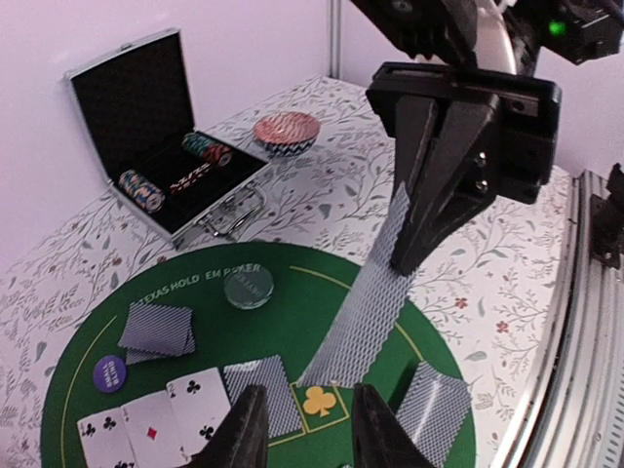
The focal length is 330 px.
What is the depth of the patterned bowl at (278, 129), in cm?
58.8
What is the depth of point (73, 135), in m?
0.432
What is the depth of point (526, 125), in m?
0.133
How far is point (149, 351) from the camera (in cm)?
32.7
